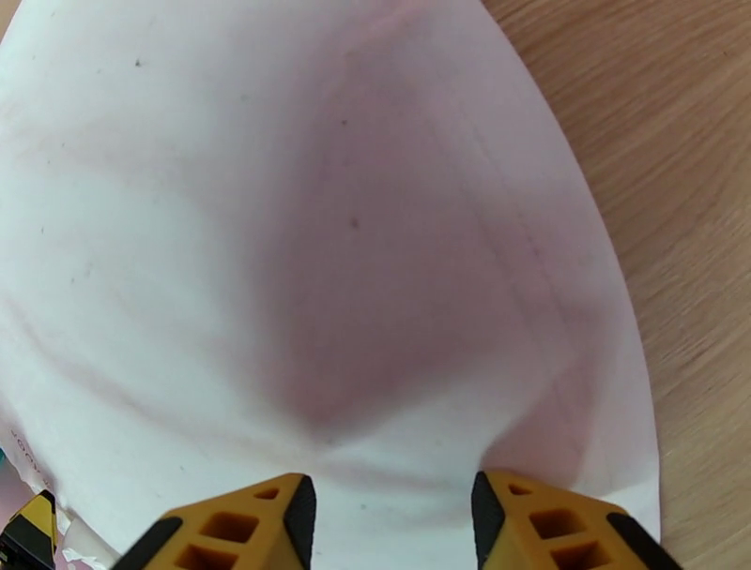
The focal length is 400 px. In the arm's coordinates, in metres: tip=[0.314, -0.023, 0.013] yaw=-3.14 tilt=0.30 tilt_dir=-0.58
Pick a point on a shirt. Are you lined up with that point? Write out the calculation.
Shirt: at (189, 233)
Spot straight below the gripper: (407, 469)
Error right in the image: about -0.056 m
Error up in the image: about 0.062 m
Image right, in the arm's axes = (cos(yaw), sin(yaw)) = (cos(-3.14), sin(-3.14)) = (-1.000, -0.002)
Image up, in the arm's axes = (-sin(yaw), cos(yaw)) = (0.002, -1.000)
Move = error right * image right + error up * image up = -0.056 * (-1.000, -0.002) + 0.062 * (0.002, -1.000) = (0.056, -0.062) m
Target = tip + move = (0.314, -0.023) + (0.056, -0.062) = (0.370, -0.085) m
Length of the move = sqrt(0.056^2 + (-0.062)^2) = 0.084 m
Lined up (within 0.02 m)? 0.084 >= 0.02, so no
